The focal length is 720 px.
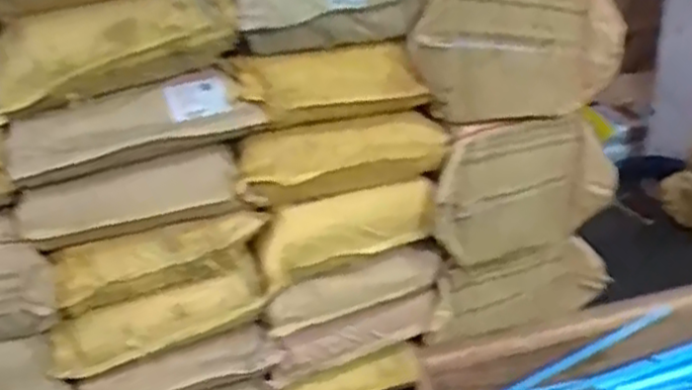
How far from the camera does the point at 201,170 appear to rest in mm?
1304

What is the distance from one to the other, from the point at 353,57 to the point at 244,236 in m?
0.40

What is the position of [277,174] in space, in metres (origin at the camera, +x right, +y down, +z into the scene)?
(-0.130, -0.038, 1.363)

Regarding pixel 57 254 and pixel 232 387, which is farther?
pixel 232 387

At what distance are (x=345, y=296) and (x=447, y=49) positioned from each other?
538 millimetres

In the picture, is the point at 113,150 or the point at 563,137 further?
the point at 563,137

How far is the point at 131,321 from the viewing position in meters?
1.35

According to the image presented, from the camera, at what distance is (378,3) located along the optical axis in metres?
1.30

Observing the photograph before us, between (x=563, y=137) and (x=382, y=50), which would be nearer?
(x=382, y=50)

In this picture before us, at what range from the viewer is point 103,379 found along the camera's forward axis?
134.6 centimetres

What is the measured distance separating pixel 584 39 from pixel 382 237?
23.18 inches

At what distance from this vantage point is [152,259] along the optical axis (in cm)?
132.7

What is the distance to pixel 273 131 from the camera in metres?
1.33

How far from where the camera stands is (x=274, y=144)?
134.6 cm

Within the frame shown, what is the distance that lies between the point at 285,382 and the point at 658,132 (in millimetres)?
1567

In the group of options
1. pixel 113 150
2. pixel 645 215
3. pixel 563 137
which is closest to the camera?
pixel 113 150

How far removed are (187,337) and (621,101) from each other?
203.4cm

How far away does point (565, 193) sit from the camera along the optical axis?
5.128ft

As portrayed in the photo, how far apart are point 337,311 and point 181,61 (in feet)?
1.92

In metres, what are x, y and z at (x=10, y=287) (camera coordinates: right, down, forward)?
(-0.574, 0.158, 1.230)

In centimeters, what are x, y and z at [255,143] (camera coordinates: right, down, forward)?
(-16.7, -9.6, 132.8)

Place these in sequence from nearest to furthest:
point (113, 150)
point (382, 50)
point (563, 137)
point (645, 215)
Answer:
point (113, 150) < point (382, 50) < point (563, 137) < point (645, 215)

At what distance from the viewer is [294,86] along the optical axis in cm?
128.8
